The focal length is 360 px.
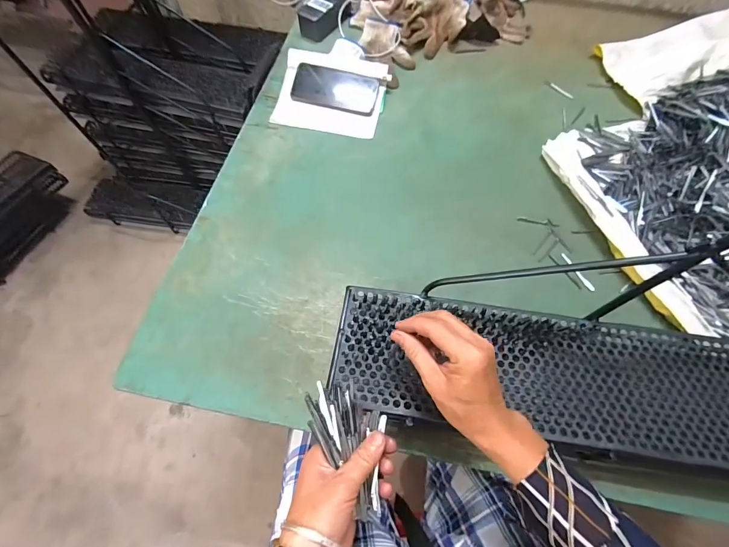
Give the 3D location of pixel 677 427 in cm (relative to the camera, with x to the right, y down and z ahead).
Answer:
(33.7, 16.6, 38.4)

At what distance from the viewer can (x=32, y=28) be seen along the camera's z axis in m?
1.455

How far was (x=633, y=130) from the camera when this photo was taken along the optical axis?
660mm

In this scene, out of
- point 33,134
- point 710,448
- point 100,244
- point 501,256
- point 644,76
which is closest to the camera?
point 710,448

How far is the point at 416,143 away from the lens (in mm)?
652

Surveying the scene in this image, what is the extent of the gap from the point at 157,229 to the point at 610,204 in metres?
1.417

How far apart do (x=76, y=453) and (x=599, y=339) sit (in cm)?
125.9

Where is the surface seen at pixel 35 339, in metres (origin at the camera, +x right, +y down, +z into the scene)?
(-0.993, 0.198, 1.076)

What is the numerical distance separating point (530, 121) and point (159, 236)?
50.22 inches

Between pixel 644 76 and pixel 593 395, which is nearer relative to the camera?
pixel 593 395

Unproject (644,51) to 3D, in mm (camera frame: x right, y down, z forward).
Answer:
(603, -477, 766)

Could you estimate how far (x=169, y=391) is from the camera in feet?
1.448

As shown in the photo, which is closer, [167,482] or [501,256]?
[501,256]

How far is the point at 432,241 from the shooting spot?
0.559 metres

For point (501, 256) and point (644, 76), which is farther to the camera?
point (644, 76)

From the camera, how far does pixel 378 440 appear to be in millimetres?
324

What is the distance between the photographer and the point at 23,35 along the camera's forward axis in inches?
56.91

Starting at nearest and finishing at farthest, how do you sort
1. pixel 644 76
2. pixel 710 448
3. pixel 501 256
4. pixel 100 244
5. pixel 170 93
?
1. pixel 710 448
2. pixel 501 256
3. pixel 644 76
4. pixel 170 93
5. pixel 100 244

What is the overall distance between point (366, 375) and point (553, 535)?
0.683ft

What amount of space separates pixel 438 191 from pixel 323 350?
323 millimetres

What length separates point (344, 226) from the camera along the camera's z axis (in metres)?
0.567

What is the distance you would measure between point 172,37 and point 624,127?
3.729 feet

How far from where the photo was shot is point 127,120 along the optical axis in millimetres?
1159
